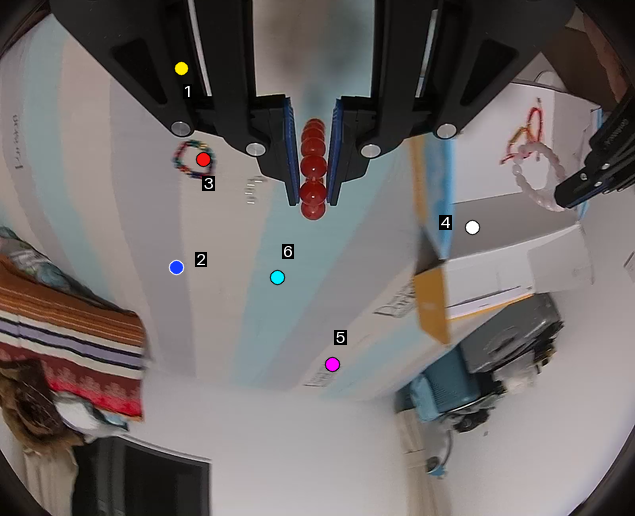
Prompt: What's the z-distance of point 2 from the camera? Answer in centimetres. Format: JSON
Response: {"answer_cm": 48.7}

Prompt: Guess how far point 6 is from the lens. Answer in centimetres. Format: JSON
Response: {"answer_cm": 51.0}

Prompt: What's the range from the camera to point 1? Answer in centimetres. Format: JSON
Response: {"answer_cm": 4.2}

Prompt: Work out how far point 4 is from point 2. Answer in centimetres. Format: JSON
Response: {"answer_cm": 57.9}

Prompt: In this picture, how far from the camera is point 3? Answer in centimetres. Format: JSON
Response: {"answer_cm": 31.1}

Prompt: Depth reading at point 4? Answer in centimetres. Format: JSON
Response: {"answer_cm": 32.0}

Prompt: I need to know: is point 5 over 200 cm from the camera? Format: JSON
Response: {"answer": false}

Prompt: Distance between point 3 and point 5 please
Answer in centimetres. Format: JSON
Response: {"answer_cm": 83.0}

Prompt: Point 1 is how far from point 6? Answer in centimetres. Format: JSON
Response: {"answer_cm": 47.8}

